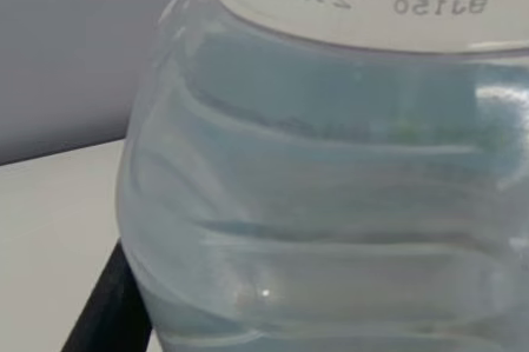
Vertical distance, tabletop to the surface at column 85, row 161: 0 centimetres.
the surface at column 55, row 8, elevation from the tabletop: 6 centimetres.
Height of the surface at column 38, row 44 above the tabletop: 5 centimetres.
